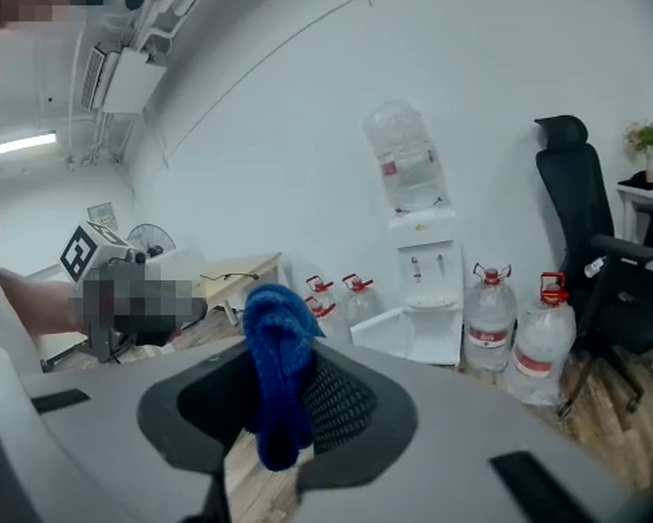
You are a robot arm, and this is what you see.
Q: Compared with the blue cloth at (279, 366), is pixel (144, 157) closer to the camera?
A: no
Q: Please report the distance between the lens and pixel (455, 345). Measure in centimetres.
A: 106.1
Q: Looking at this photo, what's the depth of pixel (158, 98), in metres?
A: 1.492
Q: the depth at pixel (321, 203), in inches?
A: 51.5
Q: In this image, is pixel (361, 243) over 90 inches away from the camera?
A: no
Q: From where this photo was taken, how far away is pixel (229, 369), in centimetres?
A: 7.4
